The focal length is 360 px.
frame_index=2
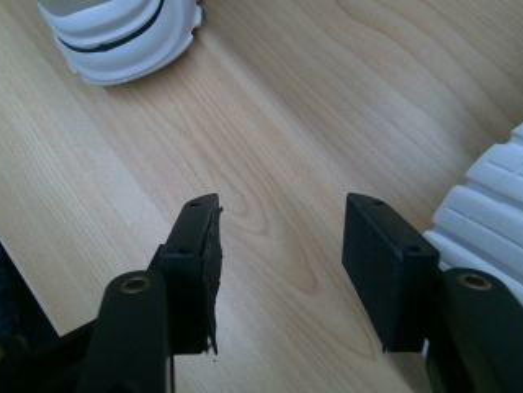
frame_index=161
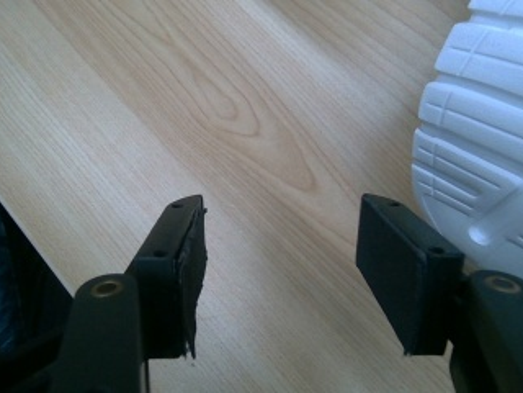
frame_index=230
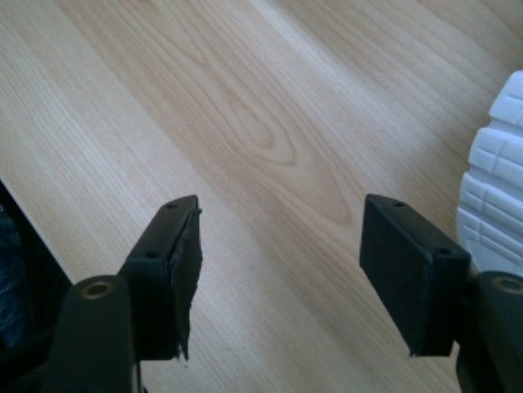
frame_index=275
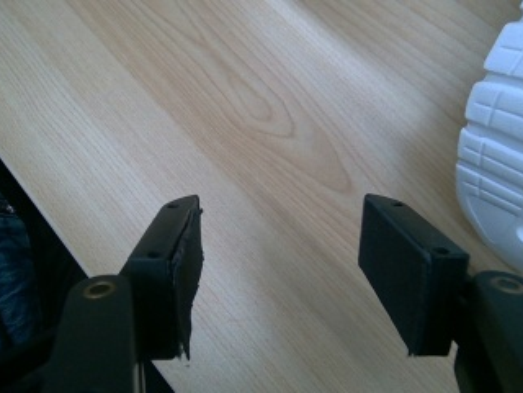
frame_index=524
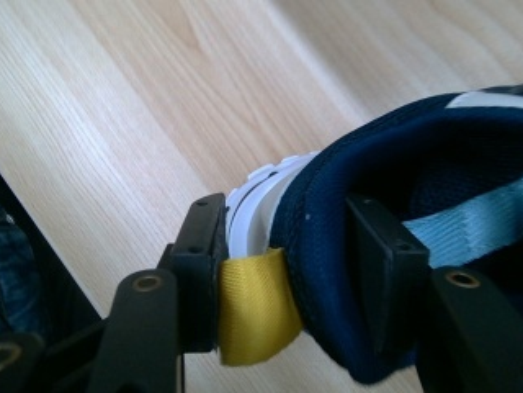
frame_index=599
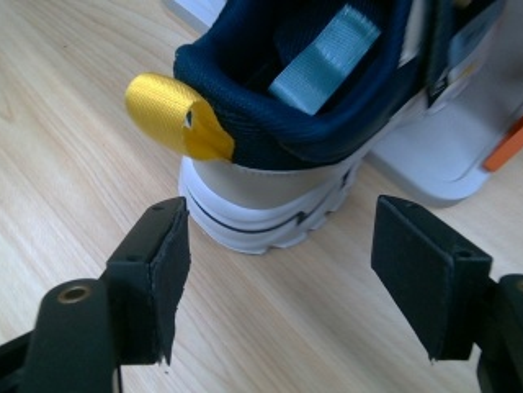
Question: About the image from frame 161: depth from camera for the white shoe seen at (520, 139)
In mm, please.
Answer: 105

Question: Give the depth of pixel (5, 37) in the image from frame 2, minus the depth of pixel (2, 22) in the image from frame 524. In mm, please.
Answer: 29

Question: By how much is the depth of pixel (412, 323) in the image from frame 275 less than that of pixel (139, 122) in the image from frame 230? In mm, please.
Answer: 103

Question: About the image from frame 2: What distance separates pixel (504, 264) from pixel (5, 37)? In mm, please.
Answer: 285

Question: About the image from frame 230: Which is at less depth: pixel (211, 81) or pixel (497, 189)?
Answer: pixel (497, 189)

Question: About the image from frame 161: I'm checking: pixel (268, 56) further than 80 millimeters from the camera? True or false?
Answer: true

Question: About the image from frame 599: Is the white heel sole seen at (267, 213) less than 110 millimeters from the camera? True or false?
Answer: false

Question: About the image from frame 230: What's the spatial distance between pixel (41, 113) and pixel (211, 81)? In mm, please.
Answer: 95

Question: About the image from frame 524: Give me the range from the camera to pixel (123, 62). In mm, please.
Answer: 183

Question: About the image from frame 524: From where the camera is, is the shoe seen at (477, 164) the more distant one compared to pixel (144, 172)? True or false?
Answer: false

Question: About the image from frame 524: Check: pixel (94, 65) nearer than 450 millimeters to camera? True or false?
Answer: true

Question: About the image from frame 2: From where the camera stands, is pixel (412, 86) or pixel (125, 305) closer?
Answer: pixel (125, 305)

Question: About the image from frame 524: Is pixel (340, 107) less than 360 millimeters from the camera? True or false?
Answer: true

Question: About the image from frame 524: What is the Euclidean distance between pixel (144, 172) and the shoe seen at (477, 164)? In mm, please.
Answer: 145

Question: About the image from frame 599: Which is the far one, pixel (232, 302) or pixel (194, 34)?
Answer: pixel (194, 34)

